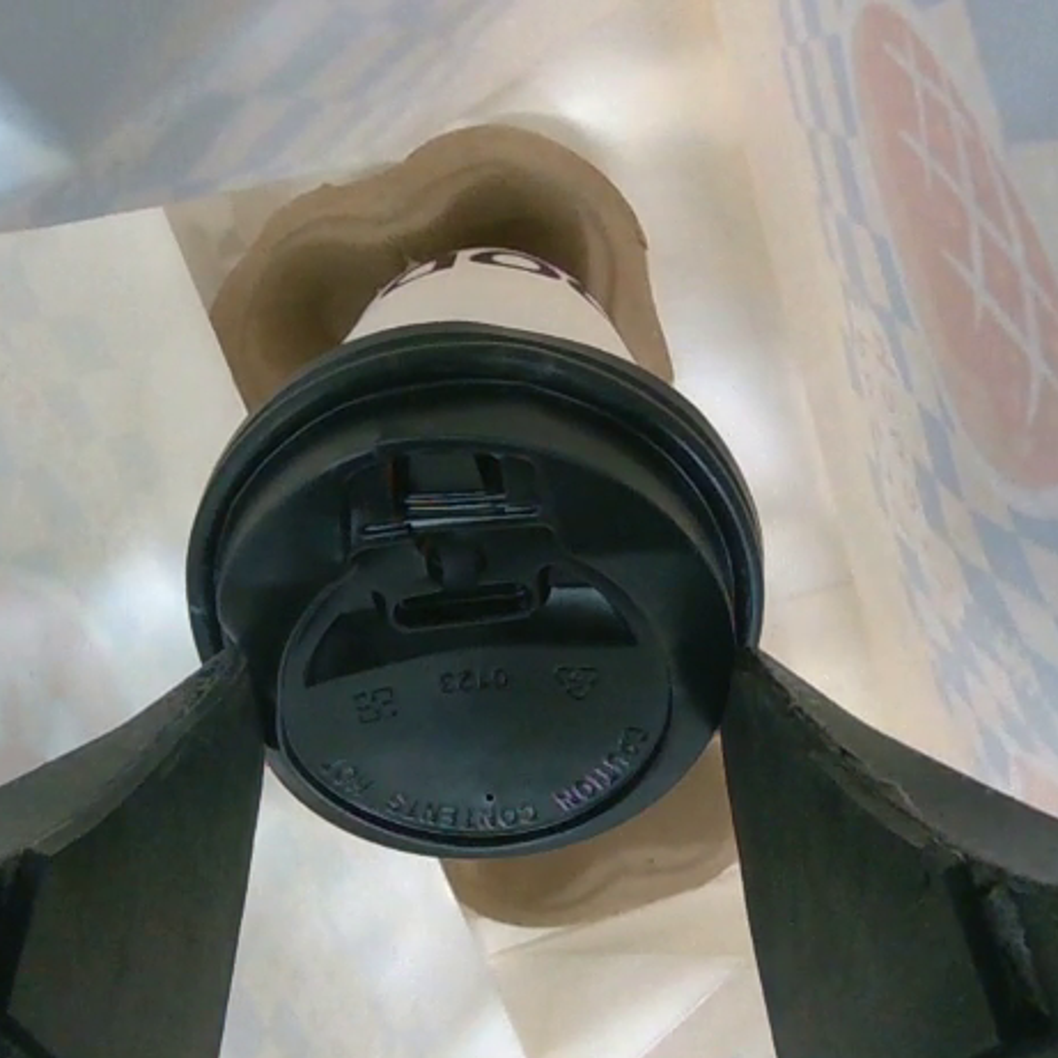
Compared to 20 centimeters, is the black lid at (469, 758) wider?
No.
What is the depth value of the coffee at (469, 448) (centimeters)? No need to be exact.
Its depth is about 13 centimeters.
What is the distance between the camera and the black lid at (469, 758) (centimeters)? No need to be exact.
Maybe 15 centimeters.
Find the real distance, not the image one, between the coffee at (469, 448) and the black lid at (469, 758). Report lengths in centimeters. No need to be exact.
About 5 centimeters.
